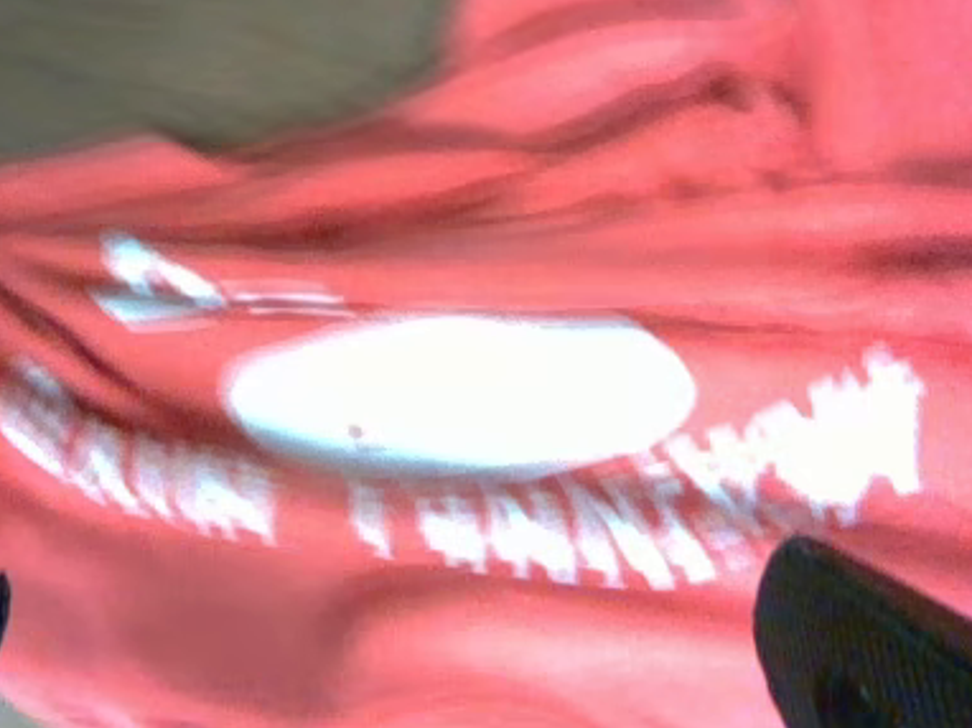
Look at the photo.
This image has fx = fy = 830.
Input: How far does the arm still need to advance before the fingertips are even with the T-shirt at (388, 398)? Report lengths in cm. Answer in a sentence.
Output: The forward distance from the fingertips along the gripper's pointing direction to the T-shirt at (388, 398) is 16 centimetres.
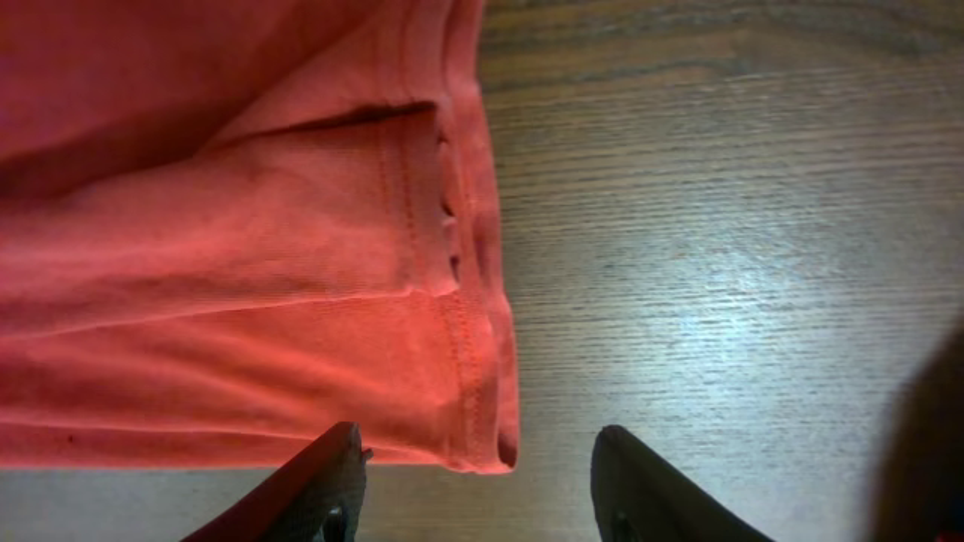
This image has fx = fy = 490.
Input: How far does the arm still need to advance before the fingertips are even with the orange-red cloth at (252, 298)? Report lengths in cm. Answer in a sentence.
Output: The forward distance from the fingertips along the gripper's pointing direction to the orange-red cloth at (252, 298) is 6 centimetres.
